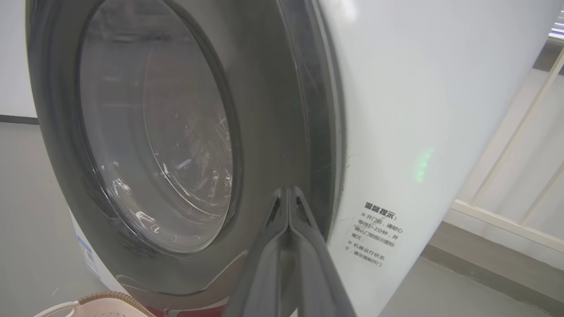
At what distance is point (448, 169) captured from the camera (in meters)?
0.14

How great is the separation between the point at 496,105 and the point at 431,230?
0.290ft

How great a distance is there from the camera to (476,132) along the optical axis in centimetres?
12.2

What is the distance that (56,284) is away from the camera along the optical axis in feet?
1.75

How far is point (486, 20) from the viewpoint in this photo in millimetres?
105

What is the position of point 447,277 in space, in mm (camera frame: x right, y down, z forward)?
(568, 349, 711)

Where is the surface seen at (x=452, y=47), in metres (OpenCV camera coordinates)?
(0.096, -0.071, 0.116)

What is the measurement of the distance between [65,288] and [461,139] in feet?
2.73

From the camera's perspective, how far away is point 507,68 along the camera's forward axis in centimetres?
10.7

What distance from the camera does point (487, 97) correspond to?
4.52 inches

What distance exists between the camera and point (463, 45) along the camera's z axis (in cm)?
11.4

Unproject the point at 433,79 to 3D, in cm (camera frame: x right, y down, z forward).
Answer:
(9.0, -5.6, 12.4)

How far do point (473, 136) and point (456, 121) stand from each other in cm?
1.3

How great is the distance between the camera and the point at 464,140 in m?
0.13

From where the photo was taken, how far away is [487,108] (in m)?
0.12

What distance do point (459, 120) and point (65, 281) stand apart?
33.12 inches

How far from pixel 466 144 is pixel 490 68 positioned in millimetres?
42

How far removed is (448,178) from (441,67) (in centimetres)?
6.8
